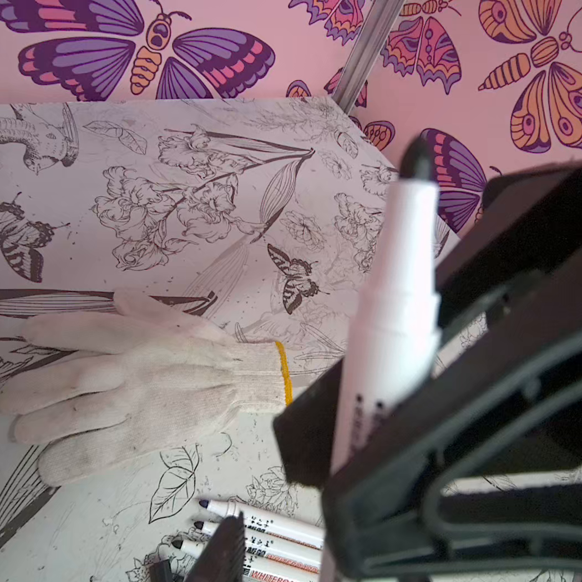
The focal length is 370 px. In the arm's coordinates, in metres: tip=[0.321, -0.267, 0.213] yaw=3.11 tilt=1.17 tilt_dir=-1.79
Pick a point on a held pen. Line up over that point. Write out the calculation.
Held pen: at (400, 259)
Spot straight below the gripper: (310, 537)
Gap right in the picture ≈ -0.016 m (measured in the arm's xy plane; from this camera angle, the point appears right of the landing spot)
Gap up in the picture ≈ 0.022 m
Picture right, in the arm's axes = (cos(yaw), sin(yaw)) = (cos(3.11), sin(3.11)) = (-1.000, 0.032)
Picture up, in the arm's axes = (-sin(yaw), cos(yaw)) = (-0.032, -1.000)
Move = gap right × picture right + gap up × picture up = -0.016 × (-1.000, 0.032) + 0.022 × (-0.032, -1.000) = (0.015, -0.023) m
Goal = tip + move = (0.321, -0.267) + (0.015, -0.023) = (0.336, -0.290) m
Distance to move = √(0.015² + (-0.023)²) = 0.027 m
Already lined up (within 0.02 m)? 0.027 ≥ 0.02, so no
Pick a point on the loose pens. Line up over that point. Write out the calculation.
Loose pens: at (279, 547)
Spot straight below the gripper: (310, 537)
Gap right in the picture ≈ 0.059 m (measured in the arm's xy plane; from this camera angle, the point appears left of the landing spot)
Gap up in the picture ≈ 0.029 m (measured in the arm's xy plane; from this camera angle, the point appears below the landing spot)
Picture right, in the arm's axes = (cos(yaw), sin(yaw)) = (cos(3.11), sin(3.11)) = (-1.000, 0.032)
Picture up, in the arm's axes = (-sin(yaw), cos(yaw)) = (-0.032, -1.000)
Move = gap right × picture right + gap up × picture up = 0.059 × (-1.000, 0.032) + 0.029 × (-0.032, -1.000) = (-0.060, -0.027) m
Goal = tip + move = (0.321, -0.267) + (-0.060, -0.027) = (0.261, -0.294) m
Distance to move = √((-0.060)² + (-0.027)²) = 0.066 m
Already lined up (within 0.02 m)? 0.066 ≥ 0.02, so no
